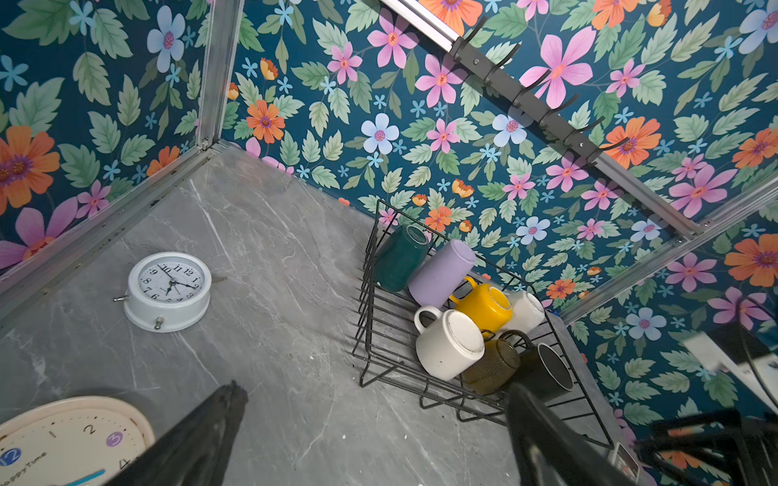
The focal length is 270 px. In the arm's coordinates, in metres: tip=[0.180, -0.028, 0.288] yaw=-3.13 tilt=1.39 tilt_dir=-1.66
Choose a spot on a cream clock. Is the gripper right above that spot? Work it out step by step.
Cream clock: pixel (71, 437)
Spot straight below the gripper: below the picture
Error right in the picture ≈ -0.140 m
Error up in the picture ≈ 0.042 m
Picture right, in the arm's axes = (cos(yaw), sin(yaw)) = (cos(-3.13), sin(-3.13)) = (-1.000, -0.012)
Picture up, in the arm's axes = (-sin(yaw), cos(yaw)) = (0.012, -1.000)
Move = error right * picture right + error up * picture up = -0.140 * (-1.000, -0.012) + 0.042 * (0.012, -1.000) = (0.141, -0.040) m
Target = tip + move = (0.180, -0.028) + (0.141, -0.040) = (0.321, -0.068) m
Distance to move = sqrt(0.141^2 + (-0.040)^2) = 0.147 m
Lined up (within 0.02 m)? 0.147 >= 0.02, so no
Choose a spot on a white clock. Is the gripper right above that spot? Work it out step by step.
White clock: pixel (168, 290)
Spot straight below the gripper: below the picture
Error right in the picture ≈ -0.140 m
Error up in the picture ≈ 0.182 m
Picture right, in the arm's axes = (cos(yaw), sin(yaw)) = (cos(-3.13), sin(-3.13)) = (-1.000, -0.012)
Picture up, in the arm's axes = (-sin(yaw), cos(yaw)) = (0.012, -1.000)
Move = error right * picture right + error up * picture up = -0.140 * (-1.000, -0.012) + 0.182 * (0.012, -1.000) = (0.142, -0.180) m
Target = tip + move = (0.180, -0.028) + (0.142, -0.180) = (0.322, -0.208) m
Distance to move = sqrt(0.142^2 + (-0.180)^2) = 0.229 m
Lined up (within 0.02 m)? 0.229 >= 0.02, so no
